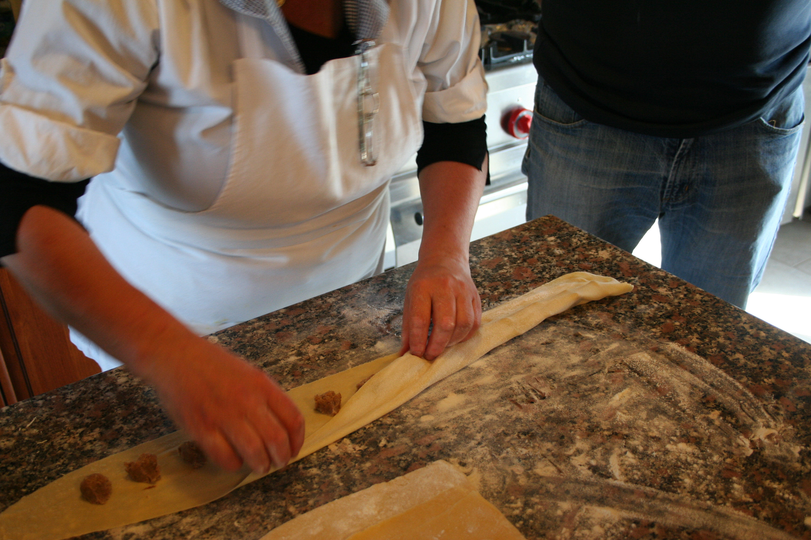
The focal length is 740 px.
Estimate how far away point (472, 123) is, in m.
1.02
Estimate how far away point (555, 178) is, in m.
1.23
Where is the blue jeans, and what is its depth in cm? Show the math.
Location: (671, 188)
Opposite edges: (525, 161), (780, 210)
Apparent span = sqrt((780 - 525)**2 + (210 - 161)**2) = 260 px
Real span ~ 41.0 cm
Distance = focal length * real span / apparent span = 740 * 41.0 / 260 = 116.7 cm
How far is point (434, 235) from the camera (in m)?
0.94
